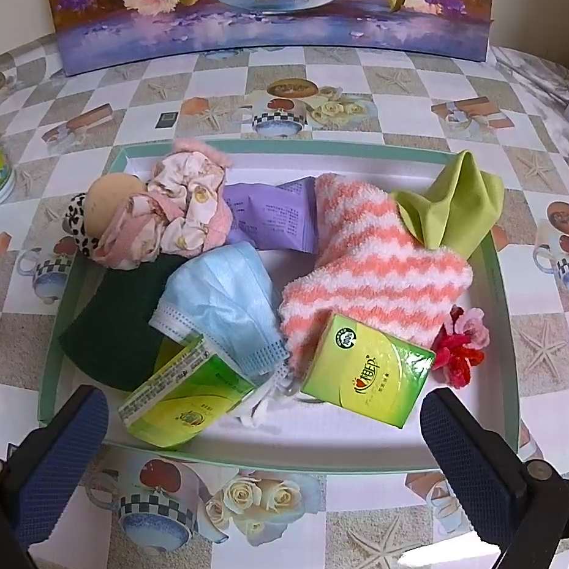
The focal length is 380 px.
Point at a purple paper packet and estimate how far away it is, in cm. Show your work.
Pixel: (272, 218)
Edges: (268, 185), (272, 249)
Apparent span = sqrt((272 - 268)**2 + (249 - 185)**2) = 64 px
Physical span ~ 4.2 cm
Distance = focal length * physical span / apparent span = 380 * 4.2 / 64 = 24.9 cm
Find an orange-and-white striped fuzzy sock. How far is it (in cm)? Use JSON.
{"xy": [375, 275], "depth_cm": 19.2}
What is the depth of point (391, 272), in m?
0.192
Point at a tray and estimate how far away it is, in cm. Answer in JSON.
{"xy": [331, 439], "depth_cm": 20.6}
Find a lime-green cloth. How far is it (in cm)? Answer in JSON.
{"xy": [460, 209], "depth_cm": 20.3}
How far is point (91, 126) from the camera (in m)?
0.367
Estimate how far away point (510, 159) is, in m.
0.300
